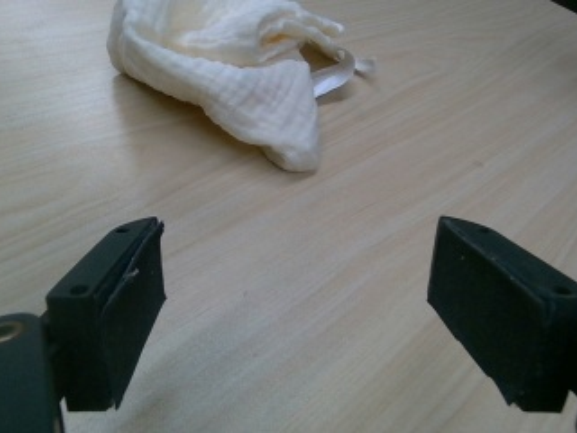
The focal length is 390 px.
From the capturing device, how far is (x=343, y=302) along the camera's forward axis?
0.545 feet

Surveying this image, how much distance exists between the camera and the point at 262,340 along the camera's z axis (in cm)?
14.7

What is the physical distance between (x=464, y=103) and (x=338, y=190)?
0.152m

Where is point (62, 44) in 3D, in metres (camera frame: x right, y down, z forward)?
(-0.140, -0.107, 0.231)

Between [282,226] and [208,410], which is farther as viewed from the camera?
[282,226]

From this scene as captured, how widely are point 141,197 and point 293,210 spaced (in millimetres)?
71

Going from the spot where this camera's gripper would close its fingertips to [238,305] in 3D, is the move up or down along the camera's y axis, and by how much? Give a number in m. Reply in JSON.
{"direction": "down", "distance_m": 0.028}

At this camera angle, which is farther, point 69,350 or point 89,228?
point 89,228

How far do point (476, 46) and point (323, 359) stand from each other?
0.345 m

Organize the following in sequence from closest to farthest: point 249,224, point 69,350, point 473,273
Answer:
point 69,350
point 473,273
point 249,224

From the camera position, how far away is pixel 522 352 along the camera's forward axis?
7.1 centimetres

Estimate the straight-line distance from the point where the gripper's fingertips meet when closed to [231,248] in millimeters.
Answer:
61

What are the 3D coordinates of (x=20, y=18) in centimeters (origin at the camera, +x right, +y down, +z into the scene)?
(-17.2, -12.7, 23.7)

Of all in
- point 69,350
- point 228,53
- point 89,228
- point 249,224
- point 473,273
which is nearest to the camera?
point 69,350

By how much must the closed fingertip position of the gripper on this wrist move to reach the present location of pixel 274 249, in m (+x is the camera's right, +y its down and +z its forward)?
(-0.007, 0.007, 0.060)

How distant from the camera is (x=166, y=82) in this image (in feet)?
0.633

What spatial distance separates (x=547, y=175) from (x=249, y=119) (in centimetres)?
19.8

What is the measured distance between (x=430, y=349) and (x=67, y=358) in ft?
0.460

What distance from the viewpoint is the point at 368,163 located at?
0.227m

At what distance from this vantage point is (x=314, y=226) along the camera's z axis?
0.618 feet

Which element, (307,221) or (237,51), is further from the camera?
(237,51)

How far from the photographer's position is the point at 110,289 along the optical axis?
6.7cm

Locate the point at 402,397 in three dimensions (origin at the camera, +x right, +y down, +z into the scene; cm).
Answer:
(4.2, 6.7, 14.7)

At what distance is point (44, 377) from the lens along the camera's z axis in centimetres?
5.2

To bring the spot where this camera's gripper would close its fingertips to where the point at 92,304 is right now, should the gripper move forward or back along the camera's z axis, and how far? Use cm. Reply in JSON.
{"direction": "back", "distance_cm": 5.3}

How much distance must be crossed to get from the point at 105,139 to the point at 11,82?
0.068 meters

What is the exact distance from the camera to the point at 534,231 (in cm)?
22.5
